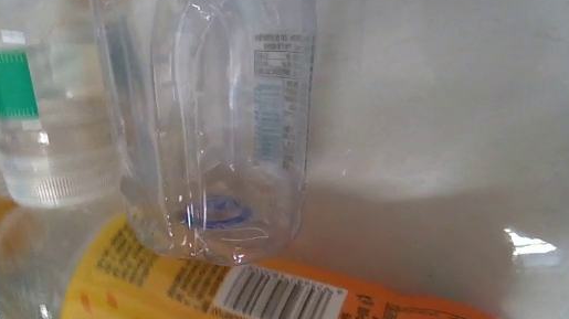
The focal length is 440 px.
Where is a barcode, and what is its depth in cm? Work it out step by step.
Location: (292, 304)
Opposite edges: (226, 277), (336, 318)
Span in the image = √((336 - 226)² + (318 - 277)²) = 117 px
True span ≈ 3.0 cm
Depth = focal length × true span / span in the image = 440 × 3.0 / 117 = 11.3 cm
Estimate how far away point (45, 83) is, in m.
0.123
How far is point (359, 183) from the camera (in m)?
0.137
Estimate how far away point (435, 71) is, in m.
0.116
